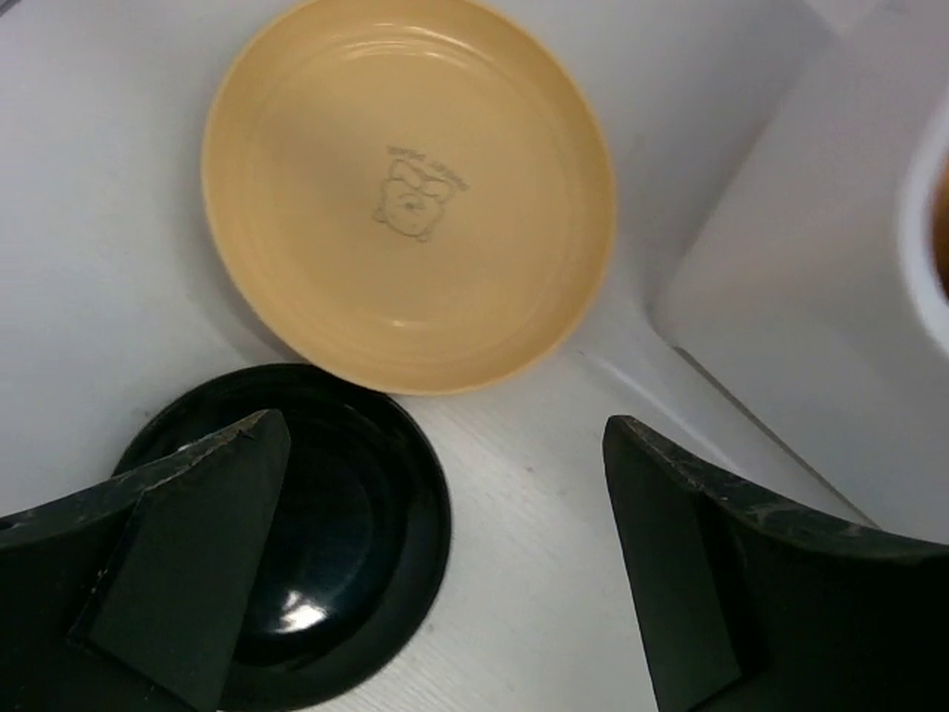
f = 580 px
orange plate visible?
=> Yes
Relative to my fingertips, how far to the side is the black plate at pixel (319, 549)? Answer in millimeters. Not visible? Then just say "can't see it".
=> 60 left
